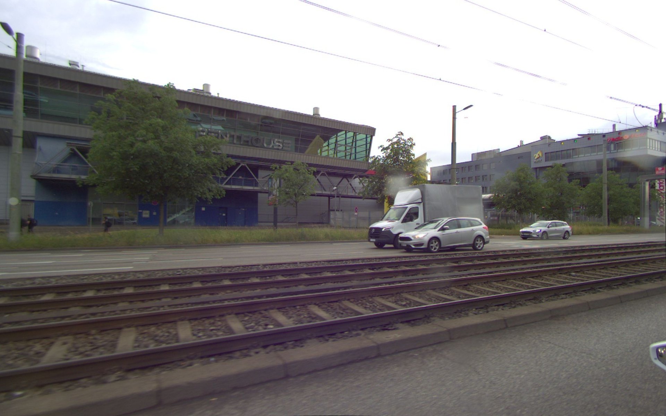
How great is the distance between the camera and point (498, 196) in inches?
1561

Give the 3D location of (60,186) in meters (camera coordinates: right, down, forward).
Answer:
(-28.00, -2.38, 34.73)

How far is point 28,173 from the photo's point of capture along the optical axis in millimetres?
36002

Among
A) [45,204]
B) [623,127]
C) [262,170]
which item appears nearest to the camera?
[45,204]

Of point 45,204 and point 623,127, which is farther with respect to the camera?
point 623,127

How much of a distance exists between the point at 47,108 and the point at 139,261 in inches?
1320

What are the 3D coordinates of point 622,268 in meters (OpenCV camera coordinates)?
(8.19, 1.60, 9.75)

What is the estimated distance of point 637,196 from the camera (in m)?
46.3

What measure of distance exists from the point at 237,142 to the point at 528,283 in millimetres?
41250

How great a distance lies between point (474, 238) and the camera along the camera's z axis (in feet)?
50.4

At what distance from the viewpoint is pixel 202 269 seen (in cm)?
866

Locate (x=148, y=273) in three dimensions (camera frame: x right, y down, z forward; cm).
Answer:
(-441, 142, 803)

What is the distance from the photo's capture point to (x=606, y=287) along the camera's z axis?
6047mm

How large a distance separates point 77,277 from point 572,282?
10.6 metres

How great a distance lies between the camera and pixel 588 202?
160 ft

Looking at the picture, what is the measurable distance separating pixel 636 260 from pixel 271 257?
1202 cm

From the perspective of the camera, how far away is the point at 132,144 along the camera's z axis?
1914cm

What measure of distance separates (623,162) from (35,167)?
105242 mm

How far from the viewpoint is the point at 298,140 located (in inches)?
1895

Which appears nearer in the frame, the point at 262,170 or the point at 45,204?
the point at 45,204

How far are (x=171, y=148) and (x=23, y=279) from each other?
52.4 ft

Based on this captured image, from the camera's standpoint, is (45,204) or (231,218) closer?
(45,204)

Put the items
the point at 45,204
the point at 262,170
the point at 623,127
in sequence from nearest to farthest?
the point at 45,204, the point at 262,170, the point at 623,127
